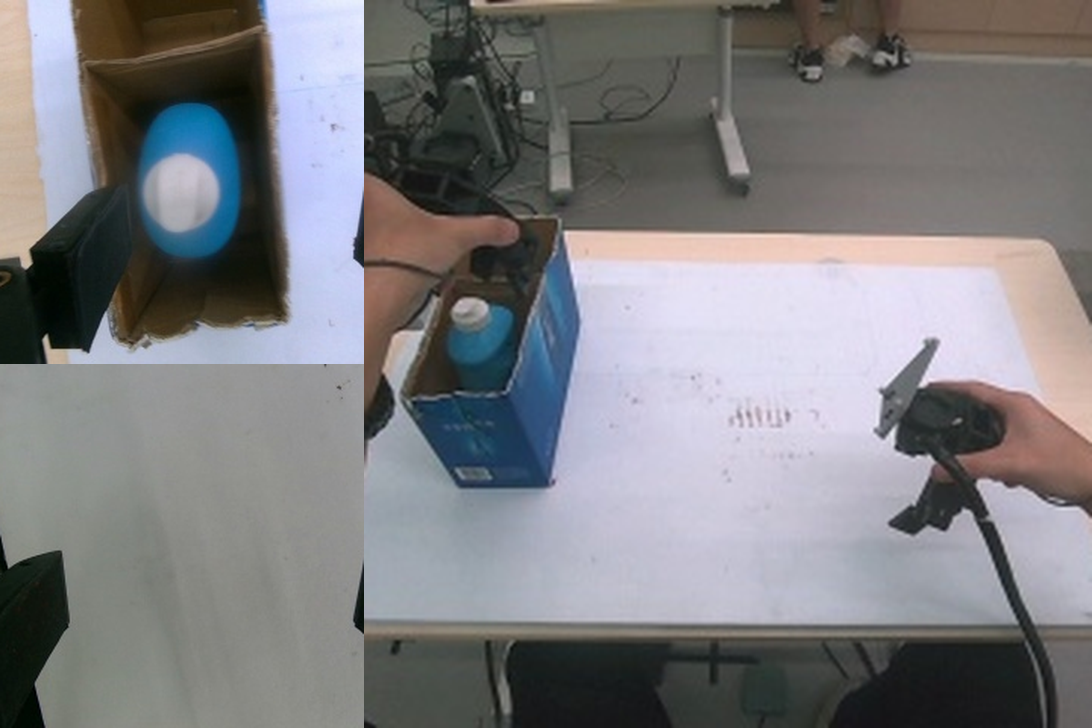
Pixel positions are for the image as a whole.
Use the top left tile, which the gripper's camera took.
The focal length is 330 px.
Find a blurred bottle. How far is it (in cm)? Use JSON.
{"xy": [188, 182], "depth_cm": 13.9}
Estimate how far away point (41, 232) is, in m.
0.354
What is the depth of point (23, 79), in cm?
34.9
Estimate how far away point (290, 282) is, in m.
0.334
